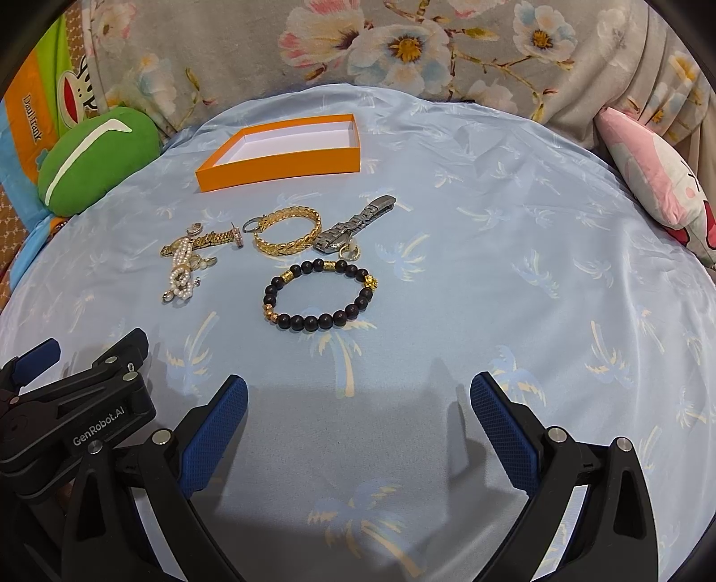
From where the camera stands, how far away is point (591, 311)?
0.516 feet

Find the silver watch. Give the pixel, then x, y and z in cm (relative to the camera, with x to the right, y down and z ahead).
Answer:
[354, 224], at (-0.5, -6.2, 22.0)

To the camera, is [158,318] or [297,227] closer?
[158,318]

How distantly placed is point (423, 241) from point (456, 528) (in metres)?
0.189

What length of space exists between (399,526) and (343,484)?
32 mm

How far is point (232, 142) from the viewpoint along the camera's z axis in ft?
1.213

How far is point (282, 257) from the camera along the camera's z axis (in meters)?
0.200

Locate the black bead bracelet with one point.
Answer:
(320, 293)

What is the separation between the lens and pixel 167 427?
112 millimetres

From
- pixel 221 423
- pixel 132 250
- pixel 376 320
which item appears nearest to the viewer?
pixel 221 423

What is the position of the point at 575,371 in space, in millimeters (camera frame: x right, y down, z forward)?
(132, 43, 128)

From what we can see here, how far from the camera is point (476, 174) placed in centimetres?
29.8

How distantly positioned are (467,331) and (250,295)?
13.8cm

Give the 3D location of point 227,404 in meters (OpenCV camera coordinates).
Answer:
(-0.049, 0.039, 0.090)

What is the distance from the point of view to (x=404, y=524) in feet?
0.286

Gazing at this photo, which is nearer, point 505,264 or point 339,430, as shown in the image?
point 339,430

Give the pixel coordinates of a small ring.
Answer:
(350,252)

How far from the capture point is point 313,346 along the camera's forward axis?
148mm

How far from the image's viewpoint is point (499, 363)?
0.136 m

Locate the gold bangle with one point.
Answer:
(289,235)

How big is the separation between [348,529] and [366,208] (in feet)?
0.747
